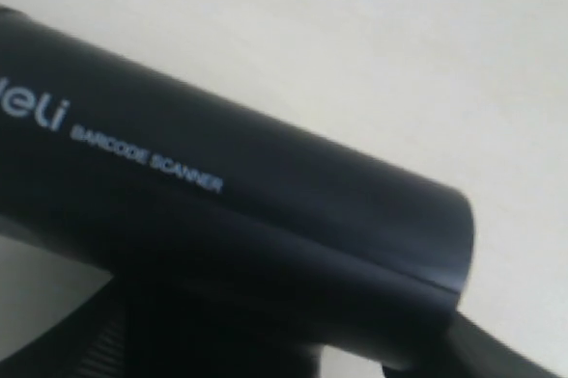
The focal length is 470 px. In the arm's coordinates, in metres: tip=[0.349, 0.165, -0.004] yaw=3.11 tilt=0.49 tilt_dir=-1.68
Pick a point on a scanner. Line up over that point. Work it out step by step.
Scanner: at (198, 207)
Where the gripper would land: (261, 296)
Offset right in the picture ≈ -0.013 m
Offset up in the picture ≈ 0.020 m
Picture right, in the arm's axes = (cos(yaw), sin(yaw)) = (cos(3.11), sin(3.11)) = (-1.000, 0.032)
Picture up, in the arm's axes = (-sin(yaw), cos(yaw)) = (-0.032, -1.000)
Move = offset right × picture right + offset up × picture up = -0.013 × (-1.000, 0.032) + 0.020 × (-0.032, -1.000) = (0.012, -0.020) m
New position = tip + move = (0.349, 0.165) + (0.012, -0.020) = (0.361, 0.145) m
Length of the move = √(0.012² + (-0.020)²) = 0.023 m
Lined up before moving (within 0.02 m)? 0.023 ≥ 0.02, so no
